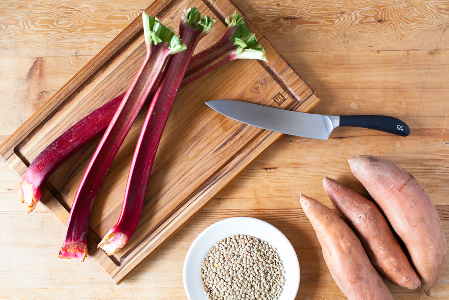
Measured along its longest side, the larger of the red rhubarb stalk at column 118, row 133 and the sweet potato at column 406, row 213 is the red rhubarb stalk.
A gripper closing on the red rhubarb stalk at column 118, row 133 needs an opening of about 3.0 centimetres.
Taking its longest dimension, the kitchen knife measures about 33.9 centimetres.
